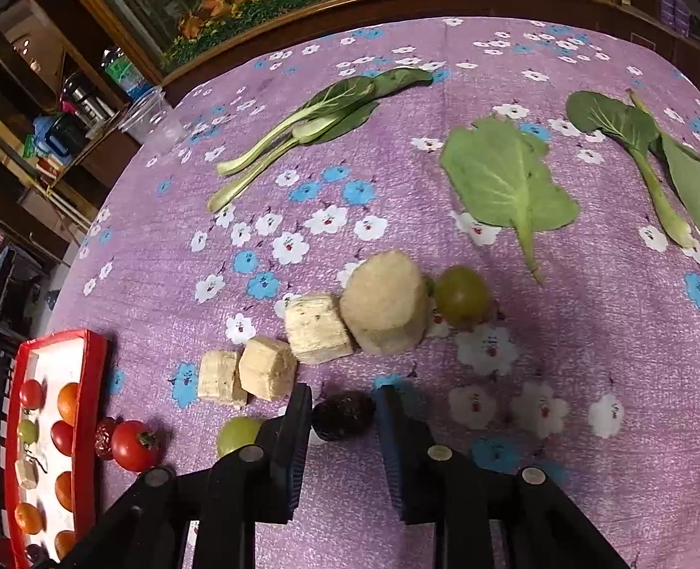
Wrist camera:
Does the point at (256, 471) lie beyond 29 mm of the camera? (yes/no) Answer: Yes
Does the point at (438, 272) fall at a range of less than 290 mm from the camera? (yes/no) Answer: Yes
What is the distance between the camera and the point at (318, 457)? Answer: 123 mm
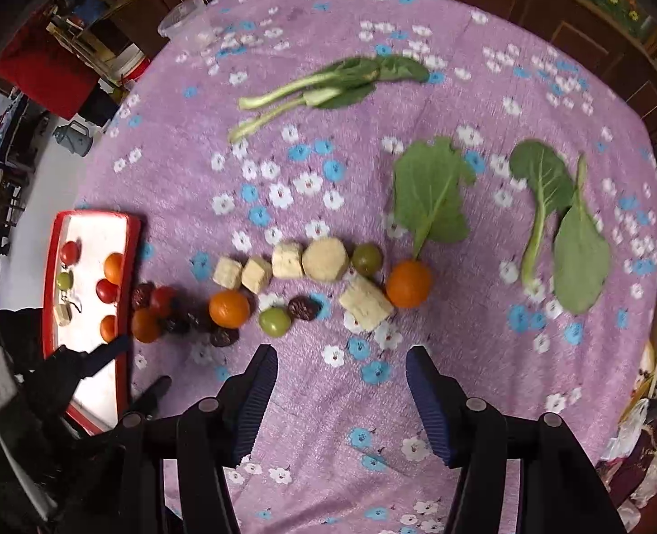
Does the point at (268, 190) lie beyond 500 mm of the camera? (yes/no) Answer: No
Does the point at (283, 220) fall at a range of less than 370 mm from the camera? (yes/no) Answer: Yes
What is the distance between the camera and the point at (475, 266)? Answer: 218 mm
